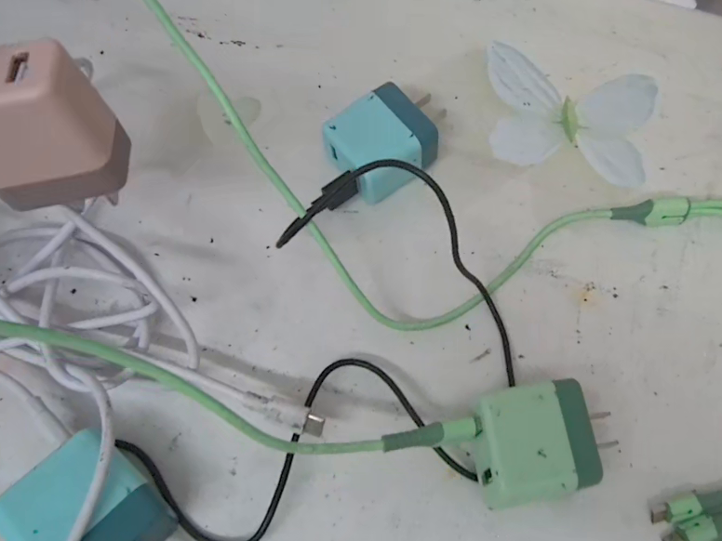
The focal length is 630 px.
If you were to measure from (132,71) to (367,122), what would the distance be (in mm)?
139

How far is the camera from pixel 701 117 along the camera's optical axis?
1.106 feet

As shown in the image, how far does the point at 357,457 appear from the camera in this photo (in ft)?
0.88

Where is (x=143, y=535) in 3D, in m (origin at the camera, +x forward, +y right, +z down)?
(0.237, -0.072, 0.086)

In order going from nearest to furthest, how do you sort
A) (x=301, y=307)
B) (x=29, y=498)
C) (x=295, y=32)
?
1. (x=29, y=498)
2. (x=301, y=307)
3. (x=295, y=32)

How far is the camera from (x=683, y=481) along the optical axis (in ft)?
0.83

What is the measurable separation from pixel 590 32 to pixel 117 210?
0.925ft

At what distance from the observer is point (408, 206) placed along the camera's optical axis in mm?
319

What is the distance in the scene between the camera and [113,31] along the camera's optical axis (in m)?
0.38

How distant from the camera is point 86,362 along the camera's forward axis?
292mm

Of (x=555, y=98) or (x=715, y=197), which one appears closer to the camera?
(x=715, y=197)

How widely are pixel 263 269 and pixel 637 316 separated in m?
0.18

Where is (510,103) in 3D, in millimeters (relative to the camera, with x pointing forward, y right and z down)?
(346, 87, -89)

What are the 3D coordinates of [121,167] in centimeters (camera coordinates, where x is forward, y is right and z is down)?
(24.6, -8.3, -3.5)

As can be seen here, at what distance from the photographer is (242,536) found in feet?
0.85

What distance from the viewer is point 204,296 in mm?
303

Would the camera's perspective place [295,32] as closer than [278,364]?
No

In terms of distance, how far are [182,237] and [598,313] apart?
0.662 feet

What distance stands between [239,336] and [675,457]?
0.20 meters

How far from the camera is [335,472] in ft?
0.87

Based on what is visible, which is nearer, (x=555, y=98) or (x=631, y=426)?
(x=631, y=426)

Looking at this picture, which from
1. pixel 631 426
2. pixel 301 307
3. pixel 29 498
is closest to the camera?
pixel 29 498

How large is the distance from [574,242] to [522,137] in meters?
0.07
